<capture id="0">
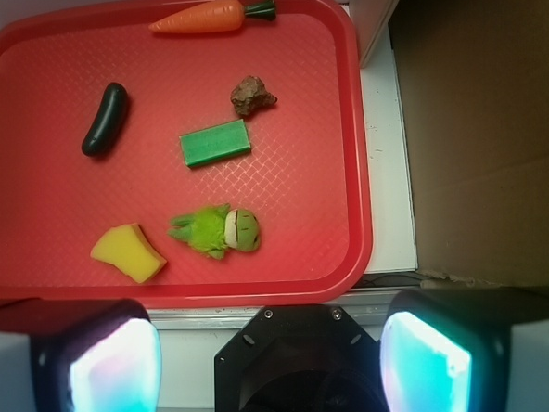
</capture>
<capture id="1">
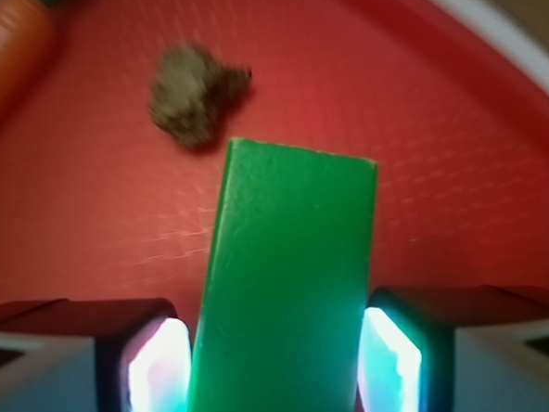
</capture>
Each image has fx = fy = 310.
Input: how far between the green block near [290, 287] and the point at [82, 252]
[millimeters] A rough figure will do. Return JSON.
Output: {"answer_mm": 101}
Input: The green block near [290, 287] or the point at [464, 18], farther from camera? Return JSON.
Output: {"answer": "point at [464, 18]"}
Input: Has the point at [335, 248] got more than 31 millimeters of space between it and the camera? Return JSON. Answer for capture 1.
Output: {"answer": true}
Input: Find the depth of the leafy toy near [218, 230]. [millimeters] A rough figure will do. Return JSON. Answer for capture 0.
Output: {"answer_mm": 258}
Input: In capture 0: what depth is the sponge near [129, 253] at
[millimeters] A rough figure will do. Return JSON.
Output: {"answer_mm": 263}
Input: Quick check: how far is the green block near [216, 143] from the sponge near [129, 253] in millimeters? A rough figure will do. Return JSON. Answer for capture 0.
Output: {"answer_mm": 125}
